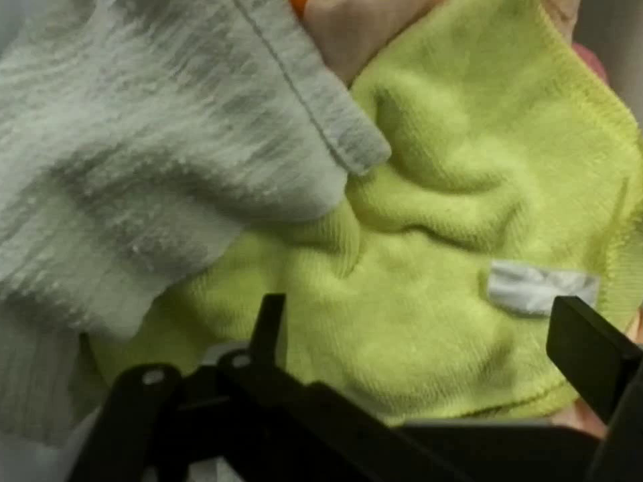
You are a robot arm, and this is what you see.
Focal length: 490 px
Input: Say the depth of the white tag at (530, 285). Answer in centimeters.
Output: ~17.4 centimeters.
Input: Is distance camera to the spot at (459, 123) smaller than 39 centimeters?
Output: Yes.
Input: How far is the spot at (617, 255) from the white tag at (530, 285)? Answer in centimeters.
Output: ~3.1 centimeters.
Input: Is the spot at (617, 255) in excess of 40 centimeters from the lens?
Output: No.
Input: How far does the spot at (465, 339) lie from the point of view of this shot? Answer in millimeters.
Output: ~179 millimeters.
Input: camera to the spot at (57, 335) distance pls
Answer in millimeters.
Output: ~179 millimeters.
